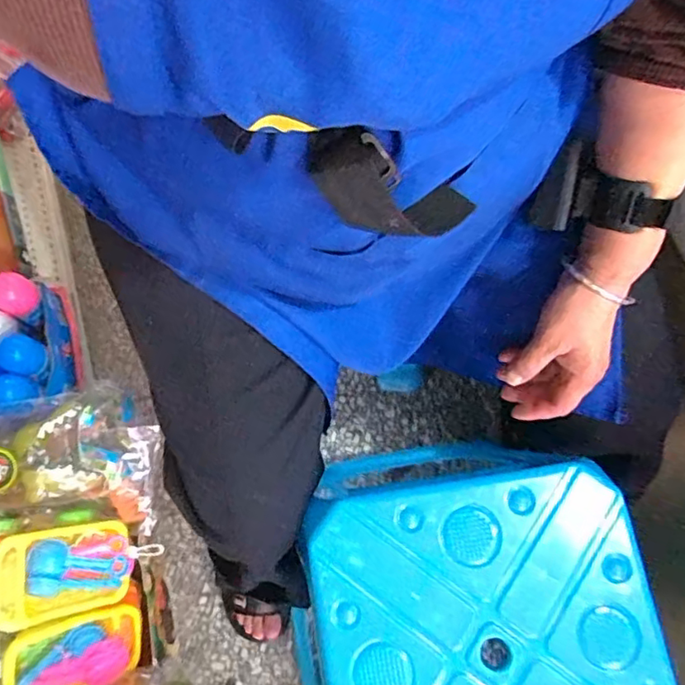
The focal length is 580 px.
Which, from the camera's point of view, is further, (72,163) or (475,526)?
(475,526)

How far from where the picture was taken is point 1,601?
1.901 ft

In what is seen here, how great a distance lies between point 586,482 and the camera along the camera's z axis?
1.725 feet

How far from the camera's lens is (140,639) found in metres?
0.70

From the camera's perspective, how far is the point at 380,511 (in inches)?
20.23

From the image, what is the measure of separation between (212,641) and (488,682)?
1.849 ft

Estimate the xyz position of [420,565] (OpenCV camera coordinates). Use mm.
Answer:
(66, 191, 504)

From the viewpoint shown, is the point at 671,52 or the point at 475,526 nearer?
the point at 671,52

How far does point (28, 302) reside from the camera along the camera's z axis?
30.03 inches

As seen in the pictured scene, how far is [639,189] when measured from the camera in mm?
416

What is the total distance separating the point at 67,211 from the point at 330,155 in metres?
0.81

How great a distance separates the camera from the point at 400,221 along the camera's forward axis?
0.997ft

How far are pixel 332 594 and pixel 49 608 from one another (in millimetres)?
340

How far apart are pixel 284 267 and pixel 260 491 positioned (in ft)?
0.62

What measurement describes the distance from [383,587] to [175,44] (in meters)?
0.44

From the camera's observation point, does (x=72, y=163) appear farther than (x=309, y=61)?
Yes

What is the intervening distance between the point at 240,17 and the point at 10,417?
2.212 feet

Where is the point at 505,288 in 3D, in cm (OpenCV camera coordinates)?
(14.1, -4.7, 51.4)

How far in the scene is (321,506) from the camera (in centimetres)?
52.8

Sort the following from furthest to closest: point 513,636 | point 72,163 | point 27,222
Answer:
point 27,222, point 513,636, point 72,163

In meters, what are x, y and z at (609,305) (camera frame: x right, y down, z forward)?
(0.202, -0.028, 0.451)

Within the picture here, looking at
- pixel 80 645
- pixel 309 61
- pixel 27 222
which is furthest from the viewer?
pixel 27 222

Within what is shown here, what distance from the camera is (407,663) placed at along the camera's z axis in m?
0.49
